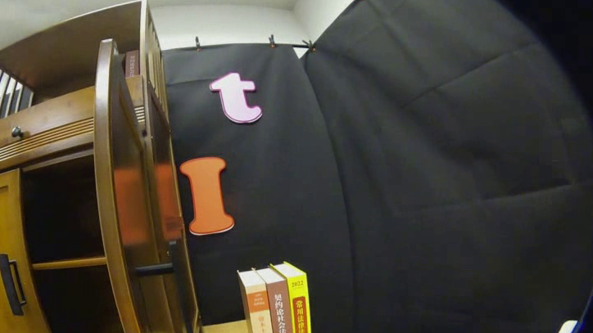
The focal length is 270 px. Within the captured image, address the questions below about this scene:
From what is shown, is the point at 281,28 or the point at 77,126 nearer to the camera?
the point at 77,126

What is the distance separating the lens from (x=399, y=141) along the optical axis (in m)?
0.94

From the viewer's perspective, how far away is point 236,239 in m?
0.92

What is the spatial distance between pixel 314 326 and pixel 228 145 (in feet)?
3.07

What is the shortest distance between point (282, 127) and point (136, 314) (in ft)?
3.49

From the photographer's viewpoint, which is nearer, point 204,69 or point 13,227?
point 13,227

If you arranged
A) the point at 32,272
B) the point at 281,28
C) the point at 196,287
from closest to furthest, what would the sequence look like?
the point at 32,272
the point at 196,287
the point at 281,28

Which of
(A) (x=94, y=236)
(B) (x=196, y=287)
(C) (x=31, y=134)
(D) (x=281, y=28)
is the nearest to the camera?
(C) (x=31, y=134)

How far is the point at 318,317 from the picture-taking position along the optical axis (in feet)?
3.06

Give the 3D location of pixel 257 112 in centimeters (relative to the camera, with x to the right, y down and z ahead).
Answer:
(-15.5, -26.8, 111.4)

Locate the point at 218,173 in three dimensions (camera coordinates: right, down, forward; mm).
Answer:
(-296, 25, 966)

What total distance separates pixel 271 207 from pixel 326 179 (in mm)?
279

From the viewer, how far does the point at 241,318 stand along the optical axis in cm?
83.2

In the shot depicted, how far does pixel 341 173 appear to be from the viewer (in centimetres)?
116.4

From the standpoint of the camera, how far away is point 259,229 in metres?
0.96

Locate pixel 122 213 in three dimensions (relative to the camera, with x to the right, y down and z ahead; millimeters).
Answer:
(-111, 31, 138)

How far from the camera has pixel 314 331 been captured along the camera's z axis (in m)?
0.91

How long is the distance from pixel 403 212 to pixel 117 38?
1.21 metres

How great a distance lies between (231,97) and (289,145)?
0.34 meters

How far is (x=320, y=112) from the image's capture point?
1228 millimetres

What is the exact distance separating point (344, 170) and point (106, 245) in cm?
108.5

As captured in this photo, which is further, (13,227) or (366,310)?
(366,310)

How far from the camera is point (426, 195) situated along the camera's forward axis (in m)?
0.83
